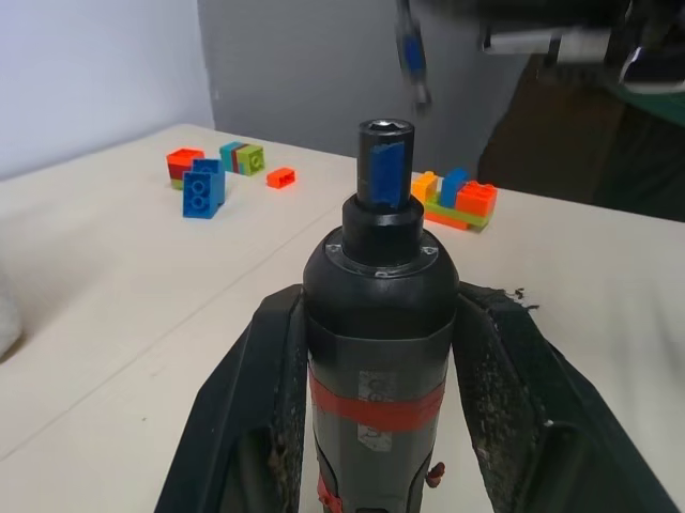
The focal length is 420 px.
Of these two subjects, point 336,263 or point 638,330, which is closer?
point 336,263

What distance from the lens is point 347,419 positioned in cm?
9.2

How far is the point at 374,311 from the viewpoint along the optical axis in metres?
0.077

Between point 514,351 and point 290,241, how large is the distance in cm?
34.3

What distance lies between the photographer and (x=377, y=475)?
0.097 metres

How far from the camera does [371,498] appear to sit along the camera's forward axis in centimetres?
10.1

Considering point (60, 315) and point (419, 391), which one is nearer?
point (419, 391)

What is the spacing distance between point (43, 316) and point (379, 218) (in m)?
0.322

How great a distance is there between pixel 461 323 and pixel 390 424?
0.086ft

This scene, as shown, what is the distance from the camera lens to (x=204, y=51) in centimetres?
77.2

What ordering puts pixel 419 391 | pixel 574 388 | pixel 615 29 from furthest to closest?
pixel 615 29
pixel 419 391
pixel 574 388

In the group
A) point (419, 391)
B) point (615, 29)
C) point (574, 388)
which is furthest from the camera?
point (615, 29)

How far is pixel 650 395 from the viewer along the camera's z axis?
0.808 ft

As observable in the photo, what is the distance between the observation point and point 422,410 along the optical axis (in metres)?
0.090

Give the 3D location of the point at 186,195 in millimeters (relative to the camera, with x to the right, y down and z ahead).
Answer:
(-159, -63, 443)

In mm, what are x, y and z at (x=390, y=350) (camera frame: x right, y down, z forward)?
(9, 17, 79)

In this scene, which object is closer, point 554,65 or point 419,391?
point 419,391

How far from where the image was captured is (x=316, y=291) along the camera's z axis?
85 mm

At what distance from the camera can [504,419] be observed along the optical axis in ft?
0.225

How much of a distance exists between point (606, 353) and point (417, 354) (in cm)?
25.5

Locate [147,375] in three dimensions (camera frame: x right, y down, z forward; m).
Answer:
(-0.117, 0.073, 0.259)

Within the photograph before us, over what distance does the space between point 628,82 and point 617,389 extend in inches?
7.89

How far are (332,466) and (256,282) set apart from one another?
25.1 cm
